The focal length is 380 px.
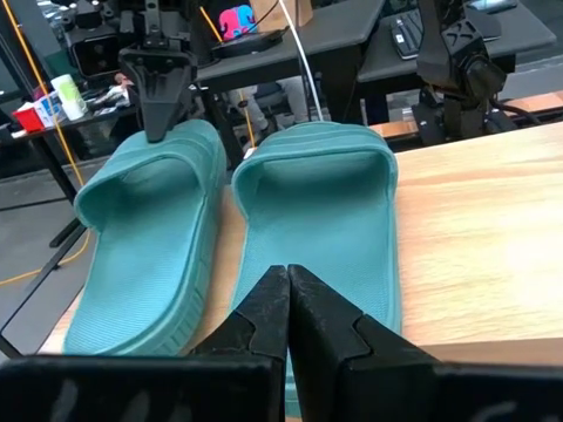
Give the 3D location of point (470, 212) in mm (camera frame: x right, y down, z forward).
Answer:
(120, 1, 251)

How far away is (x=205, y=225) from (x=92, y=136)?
3.653 meters

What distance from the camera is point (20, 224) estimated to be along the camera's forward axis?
2.928m

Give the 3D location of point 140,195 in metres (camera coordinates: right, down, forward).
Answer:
(-0.119, -0.013, 0.309)

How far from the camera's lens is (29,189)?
353.7 centimetres

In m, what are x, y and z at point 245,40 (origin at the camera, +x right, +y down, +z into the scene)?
(-0.094, -0.439, 0.975)

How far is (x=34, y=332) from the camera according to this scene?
68.61 inches

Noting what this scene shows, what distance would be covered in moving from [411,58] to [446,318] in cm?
76.0

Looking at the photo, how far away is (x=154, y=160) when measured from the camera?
0.290 metres

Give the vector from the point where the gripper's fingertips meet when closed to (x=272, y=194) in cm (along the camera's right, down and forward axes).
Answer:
(-0.8, -3.2, 15.2)

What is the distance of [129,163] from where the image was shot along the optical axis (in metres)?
0.284

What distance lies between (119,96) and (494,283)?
7.039 ft

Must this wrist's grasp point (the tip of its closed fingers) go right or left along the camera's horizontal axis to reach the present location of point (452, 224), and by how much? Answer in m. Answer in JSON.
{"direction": "right", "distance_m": 0.105}

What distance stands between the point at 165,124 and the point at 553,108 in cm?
60.4

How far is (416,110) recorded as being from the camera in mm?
713

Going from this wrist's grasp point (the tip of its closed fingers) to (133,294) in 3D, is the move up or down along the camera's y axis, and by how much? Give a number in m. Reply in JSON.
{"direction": "down", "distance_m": 0.031}

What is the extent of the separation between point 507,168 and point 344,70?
650mm

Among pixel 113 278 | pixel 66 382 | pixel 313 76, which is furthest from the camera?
pixel 313 76

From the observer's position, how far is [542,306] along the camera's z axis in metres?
0.186

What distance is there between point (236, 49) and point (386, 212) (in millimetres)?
887

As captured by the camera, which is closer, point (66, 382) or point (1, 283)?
point (66, 382)

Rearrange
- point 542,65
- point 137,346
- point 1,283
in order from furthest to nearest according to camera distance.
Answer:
point 542,65 > point 1,283 > point 137,346

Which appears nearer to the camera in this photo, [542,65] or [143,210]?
[143,210]

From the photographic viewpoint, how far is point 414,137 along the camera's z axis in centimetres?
64.8

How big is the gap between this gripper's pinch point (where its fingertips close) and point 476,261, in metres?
0.151

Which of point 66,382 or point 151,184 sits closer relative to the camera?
point 66,382

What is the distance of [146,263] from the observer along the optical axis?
246 millimetres
